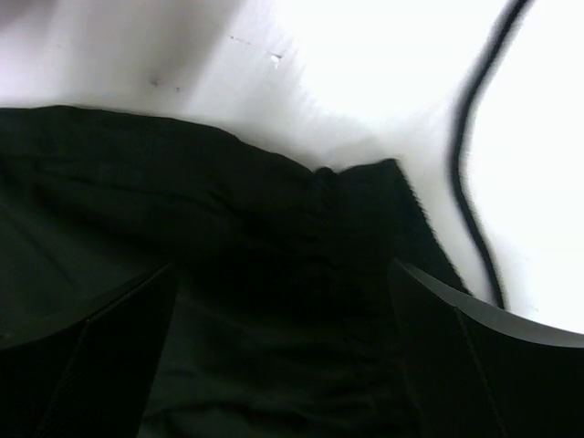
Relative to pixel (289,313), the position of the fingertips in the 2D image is higher.
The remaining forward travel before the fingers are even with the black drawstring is 6 centimeters.
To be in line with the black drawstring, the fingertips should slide 8 centimeters to the right.
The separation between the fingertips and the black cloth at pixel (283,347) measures 6 centimeters.
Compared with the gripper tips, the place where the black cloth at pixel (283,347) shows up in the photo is lower.
